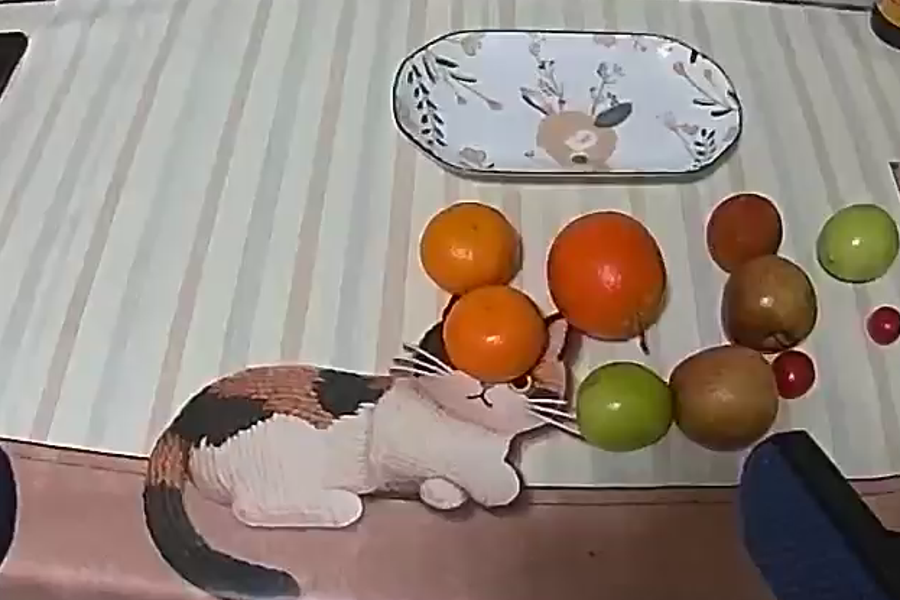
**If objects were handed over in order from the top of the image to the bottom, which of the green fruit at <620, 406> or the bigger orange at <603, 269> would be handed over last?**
the green fruit

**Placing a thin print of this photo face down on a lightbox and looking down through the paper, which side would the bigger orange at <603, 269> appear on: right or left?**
left

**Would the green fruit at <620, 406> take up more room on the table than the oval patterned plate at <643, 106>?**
no

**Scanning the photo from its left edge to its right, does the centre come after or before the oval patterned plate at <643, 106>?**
before

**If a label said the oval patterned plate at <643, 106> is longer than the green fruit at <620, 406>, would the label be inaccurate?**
no

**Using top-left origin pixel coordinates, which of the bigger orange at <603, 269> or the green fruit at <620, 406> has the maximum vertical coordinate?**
the green fruit

